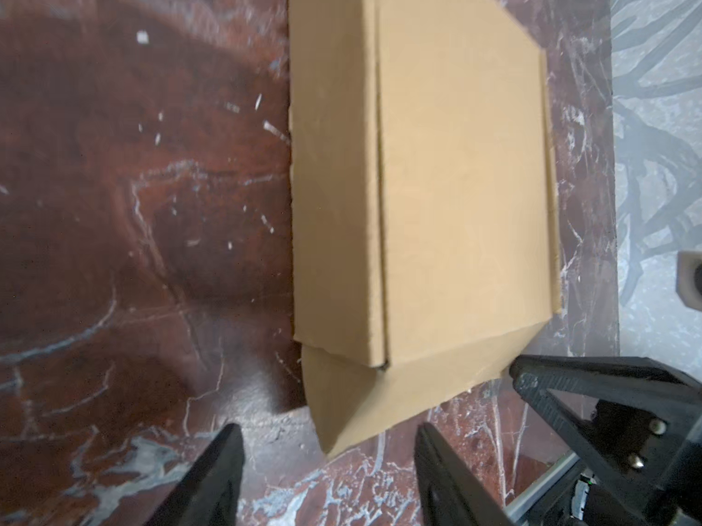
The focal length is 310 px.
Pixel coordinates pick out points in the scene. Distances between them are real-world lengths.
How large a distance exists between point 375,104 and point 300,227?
53mm

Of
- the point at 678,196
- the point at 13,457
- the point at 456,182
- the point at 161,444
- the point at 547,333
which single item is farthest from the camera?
the point at 678,196

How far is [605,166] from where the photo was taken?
50.9 centimetres

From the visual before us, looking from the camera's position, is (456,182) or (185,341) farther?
(456,182)

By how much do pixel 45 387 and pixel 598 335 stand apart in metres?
0.564

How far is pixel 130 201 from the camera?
97mm

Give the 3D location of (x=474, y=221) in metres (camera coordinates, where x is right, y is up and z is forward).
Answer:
(0.053, 0.017, 0.139)

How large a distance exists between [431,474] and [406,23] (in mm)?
135

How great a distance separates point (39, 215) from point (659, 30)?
0.847 m

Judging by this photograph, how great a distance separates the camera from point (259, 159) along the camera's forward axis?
128 millimetres

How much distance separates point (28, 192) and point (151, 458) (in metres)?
0.085

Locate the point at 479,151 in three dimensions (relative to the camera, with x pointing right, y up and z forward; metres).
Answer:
(0.057, 0.047, 0.146)

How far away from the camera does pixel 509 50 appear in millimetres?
173

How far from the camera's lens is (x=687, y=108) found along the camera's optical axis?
1.749 ft

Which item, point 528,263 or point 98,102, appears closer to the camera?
point 98,102

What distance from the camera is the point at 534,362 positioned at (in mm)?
210

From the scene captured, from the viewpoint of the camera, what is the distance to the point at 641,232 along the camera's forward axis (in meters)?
0.562

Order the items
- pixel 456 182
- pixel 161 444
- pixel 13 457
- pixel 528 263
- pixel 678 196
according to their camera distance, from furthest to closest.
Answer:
pixel 678 196 > pixel 528 263 > pixel 456 182 > pixel 161 444 > pixel 13 457

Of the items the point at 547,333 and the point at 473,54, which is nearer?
the point at 473,54

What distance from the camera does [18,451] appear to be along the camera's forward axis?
78mm

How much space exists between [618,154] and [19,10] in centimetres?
77.0

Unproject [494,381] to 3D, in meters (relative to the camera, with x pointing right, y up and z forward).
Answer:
(0.111, -0.087, 0.254)

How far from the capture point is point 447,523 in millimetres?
75
